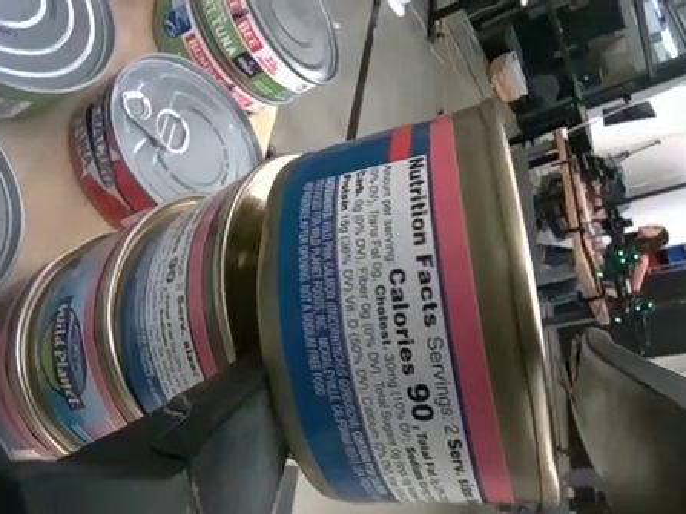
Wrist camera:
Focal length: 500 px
If you stood in front of the camera facing into its lens, which hand would be on the side of the blue-and-red labelled tin near 69,388: left or right?
right
If the robot shifts sideways to the camera's right, does it go away from or toward the blue-and-red labelled tin near 69,388?
away from
